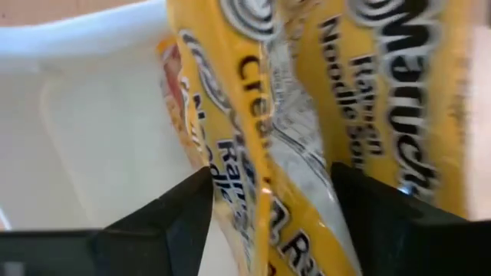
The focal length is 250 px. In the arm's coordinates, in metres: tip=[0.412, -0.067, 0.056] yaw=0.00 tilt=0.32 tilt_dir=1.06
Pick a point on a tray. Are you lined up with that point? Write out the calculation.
Tray: pixel (84, 115)
Going straight down, the gripper lands at: (269, 180)
Offset right in the picture ≈ -0.099 m
Offset up in the picture ≈ 0.029 m
Picture right, in the arm's axes = (cos(yaw), sin(yaw)) = (cos(0.00), sin(0.00)) = (1.000, 0.000)
Picture up, in the arm's axes = (-sin(yaw), cos(yaw)) = (0.000, 1.000)
Move = offset right × picture right + offset up × picture up = -0.099 × (1.000, 0.000) + 0.029 × (0.000, 1.000) = (-0.099, 0.029) m
Goal = tip + move = (0.412, -0.067) + (-0.099, 0.029) = (0.313, -0.038) m
Distance to move = √((-0.099)² + 0.029²) = 0.103 m
Lined up (within 0.02 m)? 0.103 ≥ 0.02, so no
